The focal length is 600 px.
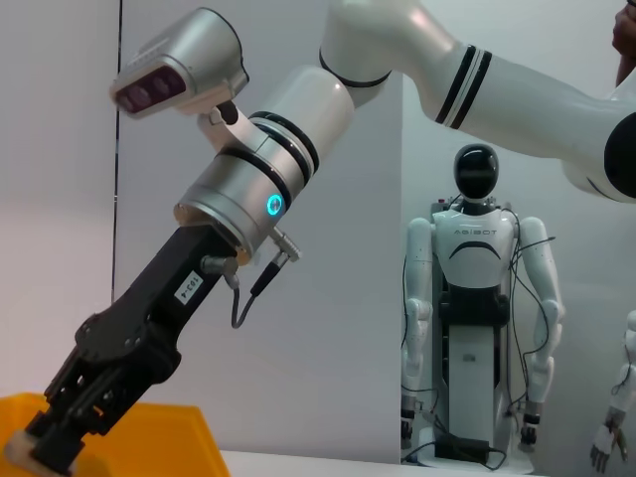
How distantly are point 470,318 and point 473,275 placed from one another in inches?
7.34

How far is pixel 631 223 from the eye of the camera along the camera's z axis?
2.673 m

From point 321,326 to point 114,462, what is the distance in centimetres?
33.8

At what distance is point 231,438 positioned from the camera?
81.4 centimetres

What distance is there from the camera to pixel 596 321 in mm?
2673

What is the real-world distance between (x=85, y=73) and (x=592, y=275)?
8.056ft

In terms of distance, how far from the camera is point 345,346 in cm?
79.8

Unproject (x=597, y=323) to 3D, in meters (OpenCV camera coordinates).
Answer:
(1.251, 0.360, 2.672)

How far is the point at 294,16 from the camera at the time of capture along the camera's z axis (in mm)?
837

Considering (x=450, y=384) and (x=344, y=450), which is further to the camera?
(x=450, y=384)

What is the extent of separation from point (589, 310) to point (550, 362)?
59.8 cm

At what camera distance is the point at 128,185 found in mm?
857

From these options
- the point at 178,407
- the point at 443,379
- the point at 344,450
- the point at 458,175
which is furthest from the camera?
the point at 443,379

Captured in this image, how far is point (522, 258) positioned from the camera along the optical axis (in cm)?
230.3

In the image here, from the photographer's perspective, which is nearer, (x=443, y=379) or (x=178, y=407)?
(x=178, y=407)

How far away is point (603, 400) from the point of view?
2.661 m

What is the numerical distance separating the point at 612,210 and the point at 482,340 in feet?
2.813

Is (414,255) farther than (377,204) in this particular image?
Yes

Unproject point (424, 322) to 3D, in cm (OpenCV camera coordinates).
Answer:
(44.4, 31.8, 237.2)

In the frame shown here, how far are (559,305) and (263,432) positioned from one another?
172.4cm

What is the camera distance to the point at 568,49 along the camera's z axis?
282.4cm

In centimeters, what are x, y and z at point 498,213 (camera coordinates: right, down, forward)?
(70.7, -10.6, 229.9)

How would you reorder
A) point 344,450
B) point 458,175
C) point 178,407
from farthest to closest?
point 458,175
point 344,450
point 178,407
